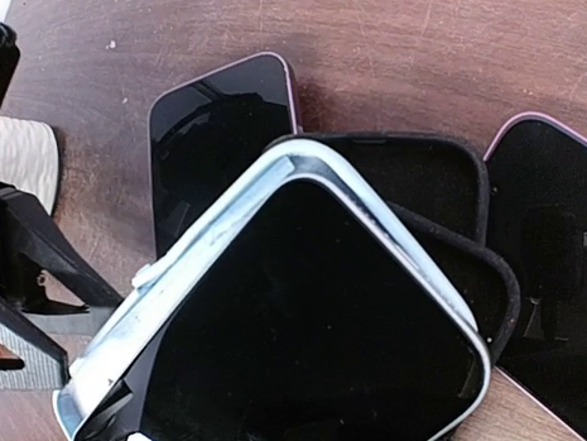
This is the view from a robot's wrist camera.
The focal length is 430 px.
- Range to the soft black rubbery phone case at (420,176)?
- 12.5 centimetres.
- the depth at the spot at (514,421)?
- 11.4 centimetres.
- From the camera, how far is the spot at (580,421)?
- 9.6 centimetres.
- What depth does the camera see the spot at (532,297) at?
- 10.9 centimetres.
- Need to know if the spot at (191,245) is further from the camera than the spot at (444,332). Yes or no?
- Yes.
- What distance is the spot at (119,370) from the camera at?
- 12.2 centimetres.
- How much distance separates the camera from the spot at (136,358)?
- 12.0 centimetres.
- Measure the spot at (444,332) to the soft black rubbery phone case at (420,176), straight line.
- 5.2 centimetres.
